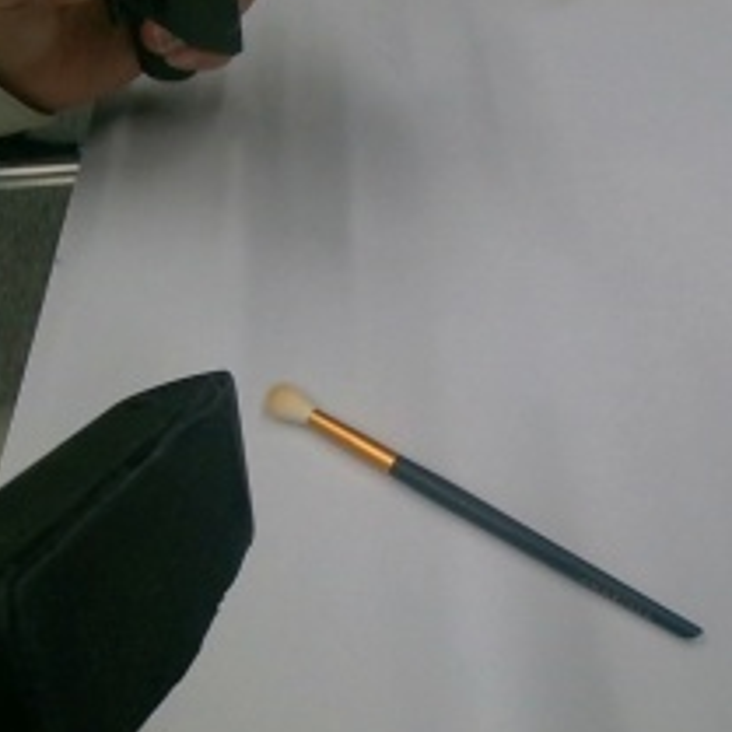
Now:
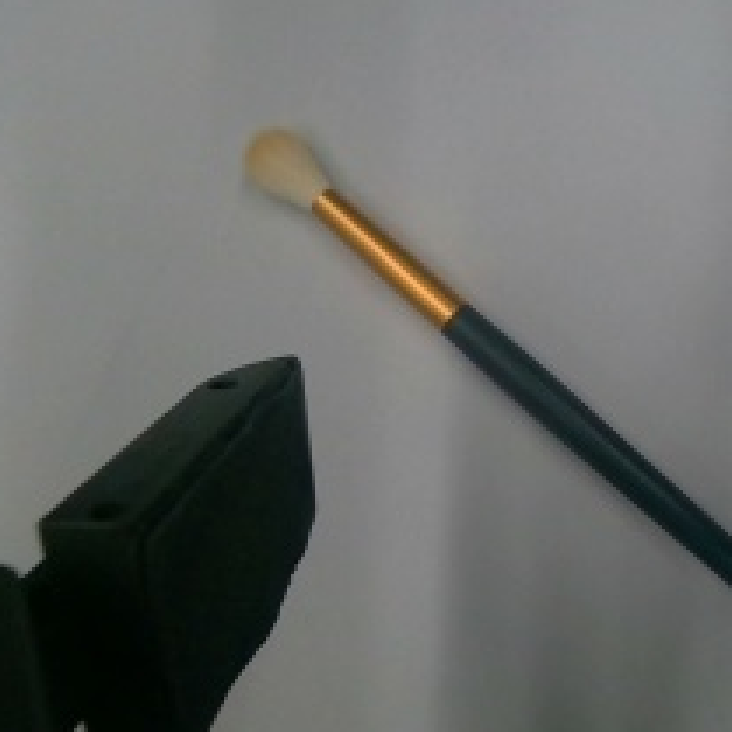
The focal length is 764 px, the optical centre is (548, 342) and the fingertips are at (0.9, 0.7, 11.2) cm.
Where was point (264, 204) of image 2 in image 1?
[276, 425]
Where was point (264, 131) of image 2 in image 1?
[277, 384]
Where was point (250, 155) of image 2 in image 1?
[269, 396]
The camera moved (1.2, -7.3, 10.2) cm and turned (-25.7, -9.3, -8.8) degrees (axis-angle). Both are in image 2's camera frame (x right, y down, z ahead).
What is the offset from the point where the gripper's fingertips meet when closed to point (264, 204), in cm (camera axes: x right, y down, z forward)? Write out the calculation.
Same point in image 1: (276, 425)
Lens distortion: small
Corrected for the turn = (276, 425) rotated by (25.7, 9.3, 8.8) degrees = (415, 41)
Shift in y = 41 − 204 = -163 px
Pixels from centre = 41 − 342 = -301 px
Depth = (focal length × move down − pixels from centre × move ahead) / shift = (764 × (-7.3) − (-301) × 10.2) / (-163) = (-5577.2 − (-3070.2)) / (-163) = -2507 / (-163) = 15.4 cm
Right of the camera = (x − centre x) × depth / focal length = (264 − 548) × 15.4 / 764 = -5.7 cm
Down from the camera = (y − centre y) × depth / focal length = (204 − 342) × 15.4 / 764 = -2.8 cm
Offset = (right, down, depth) − fingertips = (-5.7, -2.8, 15.4) − (0.9, 0.7, 11.2) = (-6.6, -3.5, 4.2) cm
Between the fingers? no
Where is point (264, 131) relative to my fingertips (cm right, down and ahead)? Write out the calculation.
Same point in image 1: (277, 384)
Lens distortion: small
Corrected for the turn = (277, 384) rotated by (25.7, 9.3, 8.8) degrees = (418, -5)
Shift in x = 418 − 264 = 154 px
Pixels from centre = 418 − 548 = -130 px
Depth = (focal length × move right − pixels from centre × move ahead) / shift = (764 × 1.2 − (-130) × 10.2) / 154 = (916.8 − (-1326)) / 154 = 2242.8 / 154 = 14.6 cm
Right of the camera = (x − centre x) × depth / focal length = (264 − 548) × 14.6 / 764 = -5.4 cm
Down from the camera = (y − centre y) × depth / focal length = (131 − 342) × 14.6 / 764 = -4.0 cm
Offset = (right, down, depth) − fingertips = (-5.4, -4.0, 14.6) − (0.9, 0.7, 11.2) = (-6.3, -4.7, 3.4) cm
Between the fingers? no
